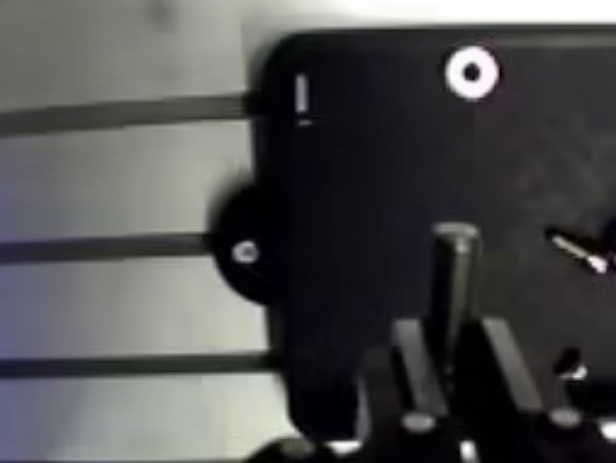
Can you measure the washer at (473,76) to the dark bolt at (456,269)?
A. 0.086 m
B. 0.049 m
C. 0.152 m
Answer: C.
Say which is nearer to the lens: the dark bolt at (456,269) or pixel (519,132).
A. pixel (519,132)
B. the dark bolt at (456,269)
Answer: B.
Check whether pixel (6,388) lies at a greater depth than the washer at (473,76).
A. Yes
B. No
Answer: A.
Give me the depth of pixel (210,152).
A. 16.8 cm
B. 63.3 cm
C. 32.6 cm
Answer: C.
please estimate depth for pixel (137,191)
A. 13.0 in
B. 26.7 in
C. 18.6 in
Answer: A.
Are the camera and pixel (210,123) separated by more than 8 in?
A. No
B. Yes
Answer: B.
